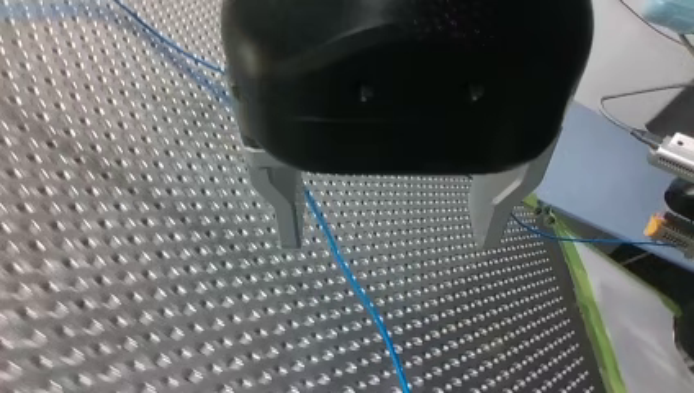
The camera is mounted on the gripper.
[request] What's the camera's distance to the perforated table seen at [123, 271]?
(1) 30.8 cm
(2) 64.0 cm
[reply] (1) 30.8 cm
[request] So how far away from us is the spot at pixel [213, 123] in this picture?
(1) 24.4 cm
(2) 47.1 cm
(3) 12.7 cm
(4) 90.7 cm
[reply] (2) 47.1 cm
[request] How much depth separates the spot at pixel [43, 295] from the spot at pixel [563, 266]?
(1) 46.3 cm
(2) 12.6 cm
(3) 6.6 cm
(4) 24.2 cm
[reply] (1) 46.3 cm
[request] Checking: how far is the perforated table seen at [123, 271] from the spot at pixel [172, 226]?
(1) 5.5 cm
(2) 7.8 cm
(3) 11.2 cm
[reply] (1) 5.5 cm
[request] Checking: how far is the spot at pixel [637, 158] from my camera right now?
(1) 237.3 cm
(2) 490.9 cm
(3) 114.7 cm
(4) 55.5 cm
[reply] (3) 114.7 cm
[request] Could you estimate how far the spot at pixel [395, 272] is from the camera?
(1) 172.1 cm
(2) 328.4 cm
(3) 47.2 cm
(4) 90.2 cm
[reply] (3) 47.2 cm
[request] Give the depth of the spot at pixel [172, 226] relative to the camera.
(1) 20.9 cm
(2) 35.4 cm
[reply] (2) 35.4 cm
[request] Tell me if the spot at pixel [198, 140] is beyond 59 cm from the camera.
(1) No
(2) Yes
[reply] (1) No
